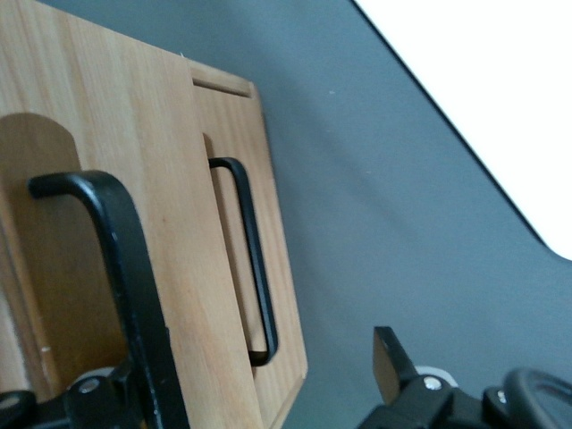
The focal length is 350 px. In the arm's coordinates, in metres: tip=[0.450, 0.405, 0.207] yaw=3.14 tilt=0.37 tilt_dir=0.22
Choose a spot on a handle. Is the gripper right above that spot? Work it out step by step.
Handle: at (126, 268)
Going straight down, the gripper lands at: (357, 222)
Error right in the image ≈ -0.025 m
Error up in the image ≈ 0.046 m, ignoring height (the point only appears below the landing spot because of the viewpoint)
Image right, in the arm's axes = (cos(yaw), sin(yaw)) = (cos(3.14), sin(3.14)) = (-1.000, 0.002)
Image up, in the arm's axes = (-sin(yaw), cos(yaw)) = (-0.002, -1.000)
Move = error right × image right + error up × image up = -0.025 × (-1.000, 0.002) + 0.046 × (-0.002, -1.000) = (0.025, -0.046) m
Target = tip + move = (0.450, 0.405) + (0.025, -0.046) = (0.475, 0.359) m
Length of the move = √(0.025² + (-0.046)²) = 0.052 m
Lined up (within 0.02 m)? 0.052 ≥ 0.02, so no
